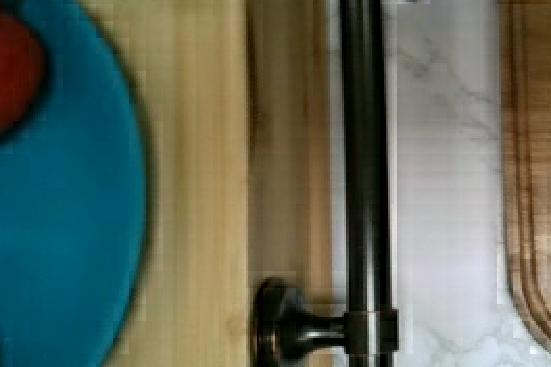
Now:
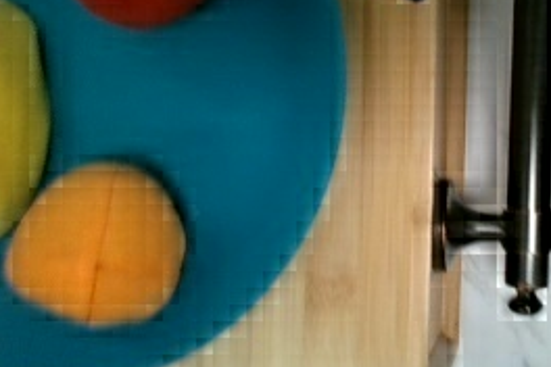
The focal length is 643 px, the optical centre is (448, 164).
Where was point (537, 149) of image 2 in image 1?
[373, 248]
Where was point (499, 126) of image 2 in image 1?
hidden
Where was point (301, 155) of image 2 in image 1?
[106, 273]
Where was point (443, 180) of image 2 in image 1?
[277, 287]
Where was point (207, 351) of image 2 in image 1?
out of view
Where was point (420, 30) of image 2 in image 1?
[231, 141]
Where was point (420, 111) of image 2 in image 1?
[233, 220]
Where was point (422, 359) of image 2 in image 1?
out of view
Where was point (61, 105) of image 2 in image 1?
out of view
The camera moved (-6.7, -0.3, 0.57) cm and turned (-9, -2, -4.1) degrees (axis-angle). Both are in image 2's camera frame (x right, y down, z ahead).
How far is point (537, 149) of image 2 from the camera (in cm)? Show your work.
Same point in image 1: (373, 248)
Lens distortion: small
Without the rotation = (373, 248) rotated by (9, 2, 4.1) degrees = (394, 142)
Shift in x = 394 - 537 = -143 px
Pixels from centre = 394 - 448 = -54 px
Depth = (focal length * move right - pixels from centre * move ahead) / shift = (643 * (-6.7) - (-54) * 0.57) / (-143) = (-4308.1 - (-30.78)) / (-143) = -4277.32 / (-143) = 29.9 cm
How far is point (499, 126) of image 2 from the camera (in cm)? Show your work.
Same point in image 1: hidden, so can't triangulate
Depth by eye ~ 38.2 cm
